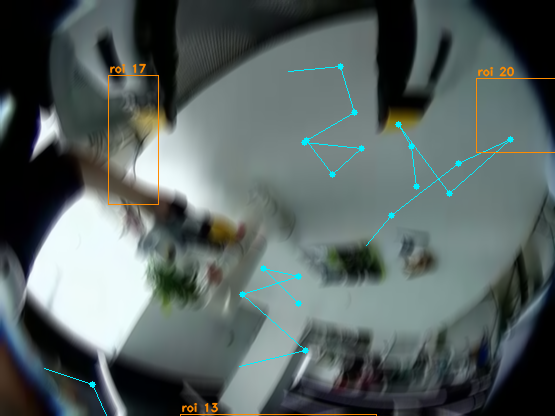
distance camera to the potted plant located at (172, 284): 82.6 cm
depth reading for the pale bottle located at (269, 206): 27.9 cm
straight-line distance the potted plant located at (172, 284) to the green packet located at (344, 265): 90.0 cm
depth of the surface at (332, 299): 49.8 cm
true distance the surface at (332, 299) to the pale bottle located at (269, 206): 40.7 cm
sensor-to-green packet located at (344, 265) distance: 33.2 cm
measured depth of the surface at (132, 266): 177.1 cm
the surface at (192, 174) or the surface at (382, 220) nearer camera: The surface at (382, 220)
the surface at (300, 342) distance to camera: 168.9 cm
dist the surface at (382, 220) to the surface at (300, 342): 214.1 cm
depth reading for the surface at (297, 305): 70.0 cm
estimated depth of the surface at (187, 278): 87.9 cm
